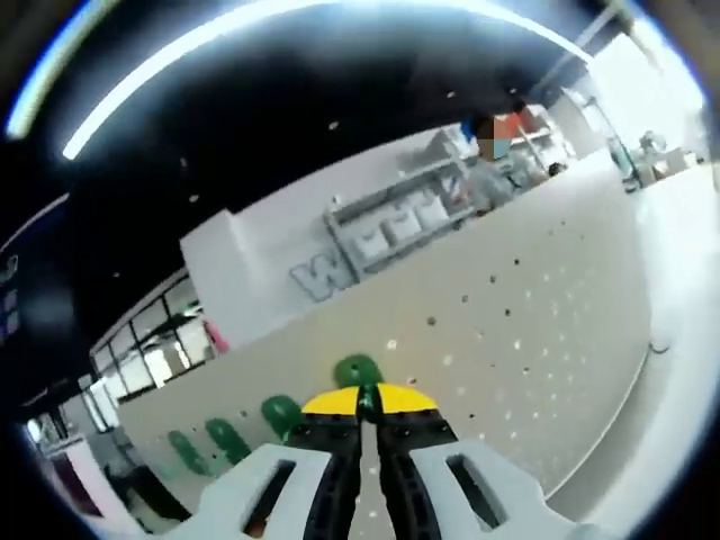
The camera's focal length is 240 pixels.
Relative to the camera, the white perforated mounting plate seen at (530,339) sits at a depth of 5.5 inches.
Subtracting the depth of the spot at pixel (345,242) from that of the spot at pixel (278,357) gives -76.5 inches.
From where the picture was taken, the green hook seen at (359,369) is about 4.7 inches away.
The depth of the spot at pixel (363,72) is 63.3 inches.
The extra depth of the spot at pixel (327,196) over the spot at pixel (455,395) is 95.2 inches.
